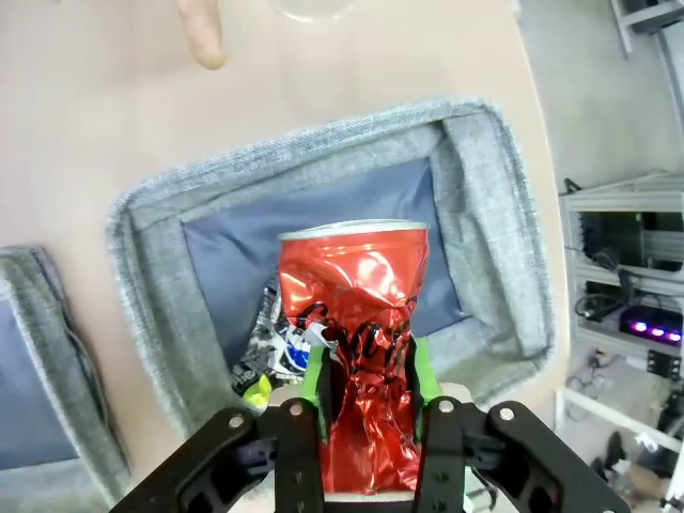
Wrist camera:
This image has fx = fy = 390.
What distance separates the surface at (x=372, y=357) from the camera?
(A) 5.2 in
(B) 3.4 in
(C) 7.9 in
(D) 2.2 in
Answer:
(A) 5.2 in
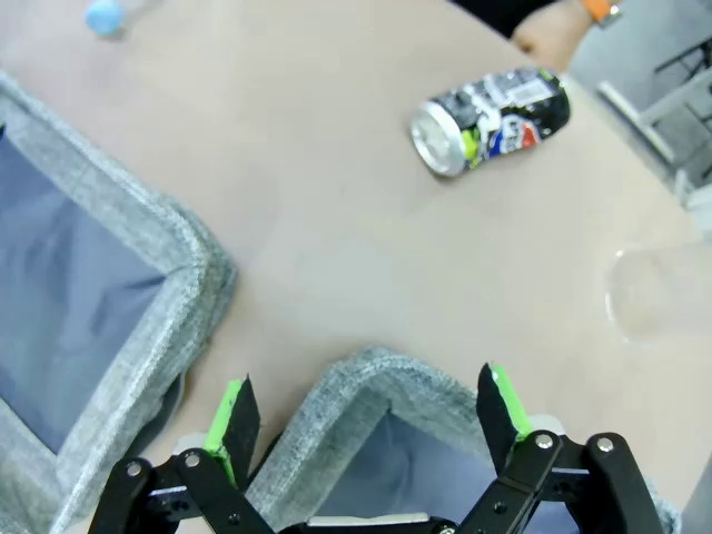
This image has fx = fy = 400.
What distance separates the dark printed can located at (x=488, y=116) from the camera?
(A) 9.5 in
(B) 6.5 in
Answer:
(A) 9.5 in
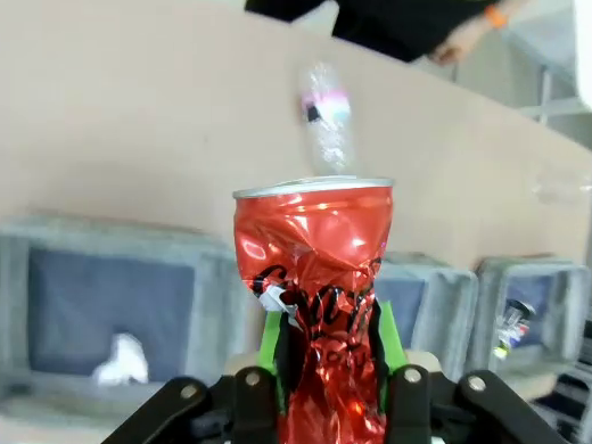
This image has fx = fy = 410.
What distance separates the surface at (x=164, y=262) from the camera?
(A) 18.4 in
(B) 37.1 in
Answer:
(A) 18.4 in
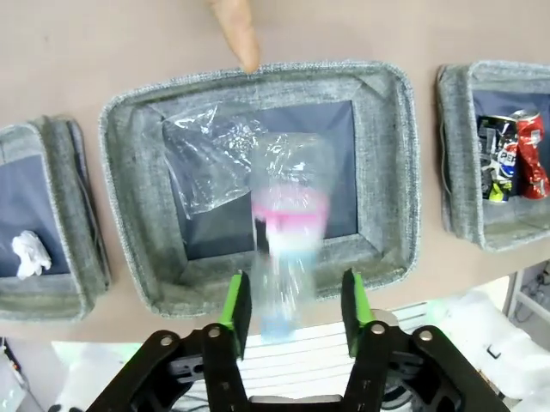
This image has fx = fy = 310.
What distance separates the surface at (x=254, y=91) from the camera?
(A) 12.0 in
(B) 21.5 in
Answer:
(A) 12.0 in
